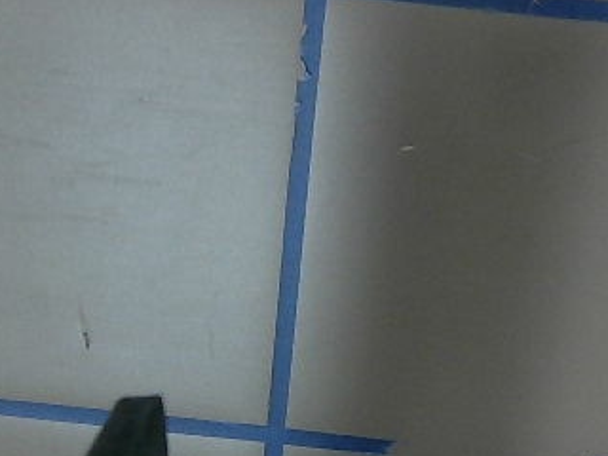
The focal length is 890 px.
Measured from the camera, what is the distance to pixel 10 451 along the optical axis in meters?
0.497

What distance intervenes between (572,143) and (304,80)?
0.131 meters

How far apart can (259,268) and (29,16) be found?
16.2 centimetres

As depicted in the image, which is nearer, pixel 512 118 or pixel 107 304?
pixel 512 118

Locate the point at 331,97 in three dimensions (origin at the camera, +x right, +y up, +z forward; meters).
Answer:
(0.013, 0.062, 0.420)

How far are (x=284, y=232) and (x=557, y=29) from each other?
0.163 meters

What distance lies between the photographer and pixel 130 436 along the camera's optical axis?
0.434 ft

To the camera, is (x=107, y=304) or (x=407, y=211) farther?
(x=107, y=304)

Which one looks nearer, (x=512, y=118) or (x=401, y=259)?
(x=512, y=118)

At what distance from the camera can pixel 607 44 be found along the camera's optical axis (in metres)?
0.400

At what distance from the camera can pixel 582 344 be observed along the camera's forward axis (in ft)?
1.469

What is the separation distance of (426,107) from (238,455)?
0.214m

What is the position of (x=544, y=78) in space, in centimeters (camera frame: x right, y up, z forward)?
(11.2, 7.0, 40.7)

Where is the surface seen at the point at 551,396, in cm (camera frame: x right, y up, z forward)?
(12.9, -8.8, 45.9)

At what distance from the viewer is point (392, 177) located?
0.429m

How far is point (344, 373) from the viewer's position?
0.465 meters

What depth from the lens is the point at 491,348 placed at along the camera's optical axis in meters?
0.453

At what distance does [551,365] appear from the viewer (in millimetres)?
453

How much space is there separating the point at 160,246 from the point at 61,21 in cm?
11.7

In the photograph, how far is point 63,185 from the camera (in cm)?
44.5

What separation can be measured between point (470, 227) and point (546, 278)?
0.155 feet
